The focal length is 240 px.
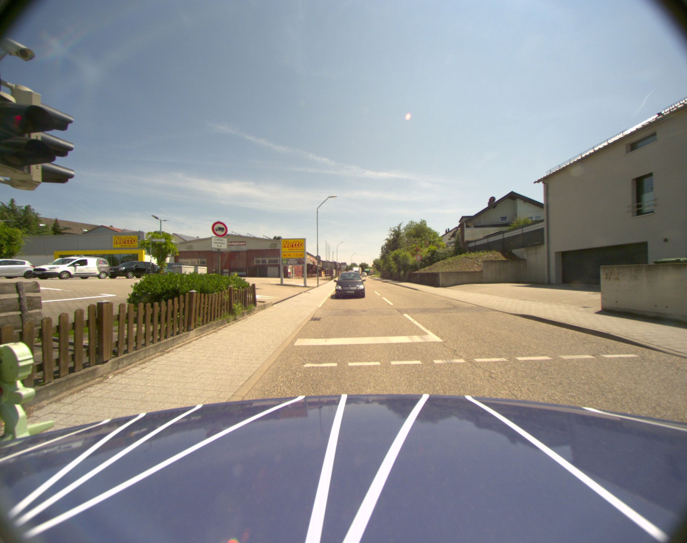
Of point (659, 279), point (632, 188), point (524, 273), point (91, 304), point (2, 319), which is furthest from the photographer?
point (524, 273)

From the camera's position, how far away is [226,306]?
21.8ft

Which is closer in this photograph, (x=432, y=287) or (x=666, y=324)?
(x=666, y=324)

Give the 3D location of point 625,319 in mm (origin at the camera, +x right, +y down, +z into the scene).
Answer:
(7543, 1226, 6488)

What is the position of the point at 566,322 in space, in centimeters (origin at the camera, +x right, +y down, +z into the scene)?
(603, 131, 657)

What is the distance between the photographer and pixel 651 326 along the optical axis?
19.1 ft

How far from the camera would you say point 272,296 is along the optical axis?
14.9 m

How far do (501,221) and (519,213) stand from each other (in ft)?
8.02

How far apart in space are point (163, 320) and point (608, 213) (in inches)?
769

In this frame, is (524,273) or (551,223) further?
(524,273)

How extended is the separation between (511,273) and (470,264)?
3.10 meters

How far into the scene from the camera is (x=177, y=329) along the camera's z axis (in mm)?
5629

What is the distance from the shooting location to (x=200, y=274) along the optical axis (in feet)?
29.6

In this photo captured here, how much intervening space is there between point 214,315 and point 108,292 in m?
8.15

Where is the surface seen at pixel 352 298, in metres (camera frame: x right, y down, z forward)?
(0.49, 1.54, 15.35)

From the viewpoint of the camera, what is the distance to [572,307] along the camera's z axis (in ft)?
27.9

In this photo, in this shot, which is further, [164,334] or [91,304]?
[91,304]

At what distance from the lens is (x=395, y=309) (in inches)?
419

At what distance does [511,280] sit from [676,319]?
48.0 feet

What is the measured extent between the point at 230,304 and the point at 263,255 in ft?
127

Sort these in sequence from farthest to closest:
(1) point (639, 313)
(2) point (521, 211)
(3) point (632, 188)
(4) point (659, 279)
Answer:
(2) point (521, 211) → (3) point (632, 188) → (1) point (639, 313) → (4) point (659, 279)

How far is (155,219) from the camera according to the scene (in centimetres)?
1978

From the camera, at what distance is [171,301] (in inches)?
235
